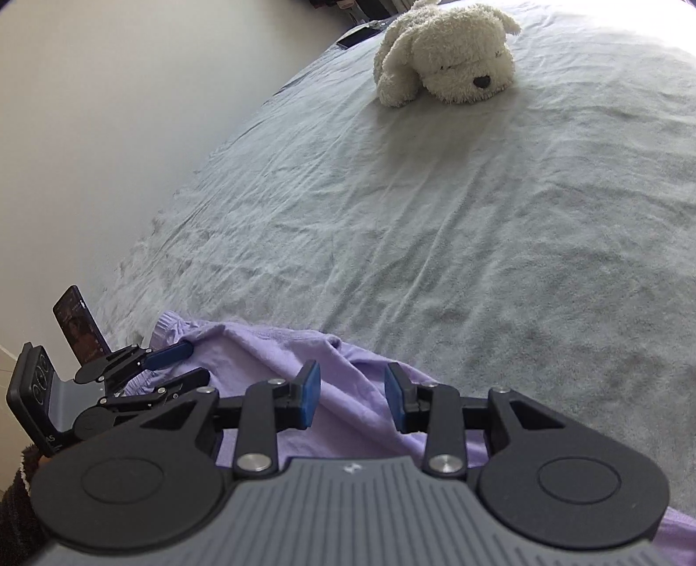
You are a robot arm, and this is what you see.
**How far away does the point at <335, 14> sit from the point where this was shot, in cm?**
Roughly 186.3 cm.

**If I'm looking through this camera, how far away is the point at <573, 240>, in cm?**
Roughly 16.3 cm.

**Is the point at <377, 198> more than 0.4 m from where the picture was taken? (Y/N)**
N.

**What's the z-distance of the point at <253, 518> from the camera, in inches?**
Roughly 1.6 in.

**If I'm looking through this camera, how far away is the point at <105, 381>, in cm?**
Roughly 24.6 cm.

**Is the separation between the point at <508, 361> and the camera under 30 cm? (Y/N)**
Y.

